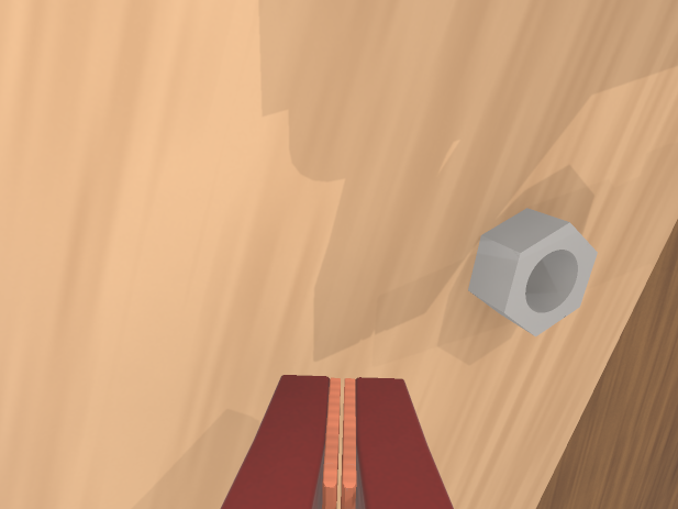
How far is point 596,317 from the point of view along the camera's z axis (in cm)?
14.7

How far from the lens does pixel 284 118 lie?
0.284 feet

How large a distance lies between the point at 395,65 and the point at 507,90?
29mm

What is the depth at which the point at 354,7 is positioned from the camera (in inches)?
3.35

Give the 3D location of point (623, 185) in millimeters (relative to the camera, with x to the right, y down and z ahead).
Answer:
(80, -19, 131)

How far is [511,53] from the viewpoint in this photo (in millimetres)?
102

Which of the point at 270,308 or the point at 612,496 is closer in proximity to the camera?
the point at 270,308

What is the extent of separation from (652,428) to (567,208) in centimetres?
12.5

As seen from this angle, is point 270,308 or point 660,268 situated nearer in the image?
point 270,308

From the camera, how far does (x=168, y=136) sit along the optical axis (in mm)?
80

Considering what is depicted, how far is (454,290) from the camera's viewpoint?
11.8cm

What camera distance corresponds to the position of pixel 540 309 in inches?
4.56

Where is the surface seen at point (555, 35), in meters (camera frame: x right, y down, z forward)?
(0.048, -0.049, 0.105)

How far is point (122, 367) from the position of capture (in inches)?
3.55

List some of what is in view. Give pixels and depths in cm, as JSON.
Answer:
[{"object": "nut", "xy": [515, 262], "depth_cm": 10.5}]

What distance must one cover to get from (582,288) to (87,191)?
0.367ft

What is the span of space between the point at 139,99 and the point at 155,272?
30 millimetres

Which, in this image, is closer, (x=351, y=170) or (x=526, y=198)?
(x=351, y=170)
